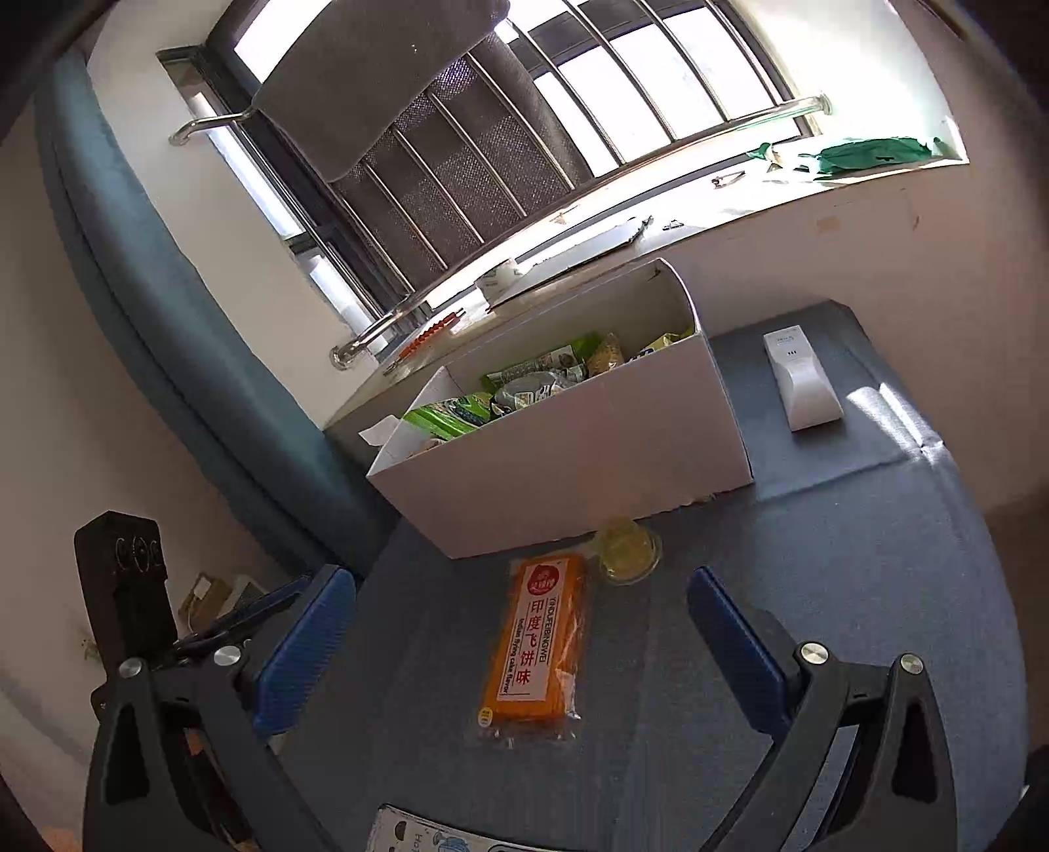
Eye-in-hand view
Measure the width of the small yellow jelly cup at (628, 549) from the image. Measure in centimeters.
Approximately 4.3cm.
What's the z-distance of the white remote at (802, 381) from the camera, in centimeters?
Approximately 24.5cm.
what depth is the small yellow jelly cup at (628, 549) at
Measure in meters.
Approximately 0.261m.
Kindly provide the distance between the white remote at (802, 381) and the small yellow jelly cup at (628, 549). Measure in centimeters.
Approximately 18.4cm.
